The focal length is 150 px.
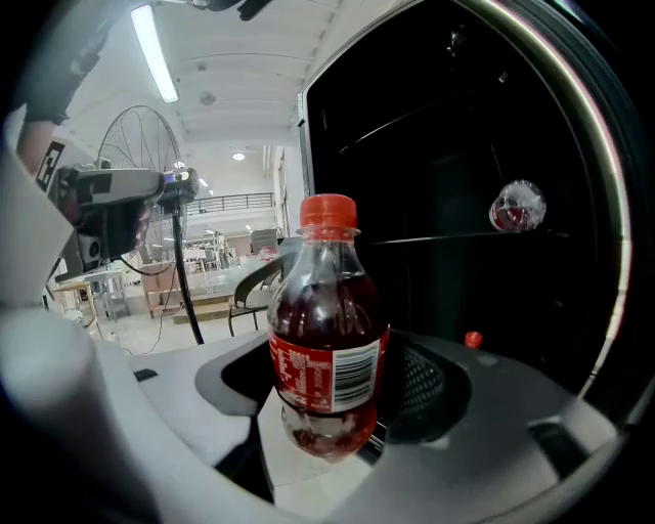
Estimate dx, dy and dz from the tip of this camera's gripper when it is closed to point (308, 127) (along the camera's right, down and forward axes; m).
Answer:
(-0.037, -0.314, 0.142)

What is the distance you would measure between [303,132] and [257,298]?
0.94 m

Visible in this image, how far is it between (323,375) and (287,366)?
0.85 inches

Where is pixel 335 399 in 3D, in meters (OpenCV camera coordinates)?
(0.002, 0.080, 0.069)

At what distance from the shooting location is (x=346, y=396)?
0.232 ft

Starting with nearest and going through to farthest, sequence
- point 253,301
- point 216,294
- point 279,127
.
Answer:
point 253,301, point 216,294, point 279,127

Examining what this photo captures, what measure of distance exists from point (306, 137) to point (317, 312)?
326 millimetres

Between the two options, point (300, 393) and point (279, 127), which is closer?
point (300, 393)

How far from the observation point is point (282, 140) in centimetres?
247.0

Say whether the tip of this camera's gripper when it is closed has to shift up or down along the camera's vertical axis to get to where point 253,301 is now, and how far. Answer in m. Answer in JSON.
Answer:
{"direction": "down", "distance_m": 0.220}

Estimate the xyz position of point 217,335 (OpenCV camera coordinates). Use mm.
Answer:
(-1140, 771, 1247)

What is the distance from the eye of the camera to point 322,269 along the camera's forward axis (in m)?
0.09

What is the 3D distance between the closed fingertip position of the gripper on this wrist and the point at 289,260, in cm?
91.2

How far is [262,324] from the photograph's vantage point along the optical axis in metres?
1.47

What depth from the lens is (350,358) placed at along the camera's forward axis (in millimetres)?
70

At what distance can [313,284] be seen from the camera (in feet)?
0.28

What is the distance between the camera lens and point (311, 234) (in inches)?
3.70

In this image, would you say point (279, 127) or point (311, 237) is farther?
point (279, 127)

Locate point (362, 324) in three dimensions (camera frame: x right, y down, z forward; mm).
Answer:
(17, 36, 78)

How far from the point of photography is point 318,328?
7.3cm

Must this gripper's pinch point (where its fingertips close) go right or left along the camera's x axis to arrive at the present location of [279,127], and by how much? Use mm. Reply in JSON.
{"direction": "left", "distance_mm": 989}

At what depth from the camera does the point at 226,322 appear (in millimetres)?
1523

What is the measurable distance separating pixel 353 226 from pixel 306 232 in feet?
0.10

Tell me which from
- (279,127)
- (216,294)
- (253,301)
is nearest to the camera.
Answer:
(253,301)

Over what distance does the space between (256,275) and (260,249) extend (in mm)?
2286

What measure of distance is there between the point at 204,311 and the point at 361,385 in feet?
7.64

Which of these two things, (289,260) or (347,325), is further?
(289,260)
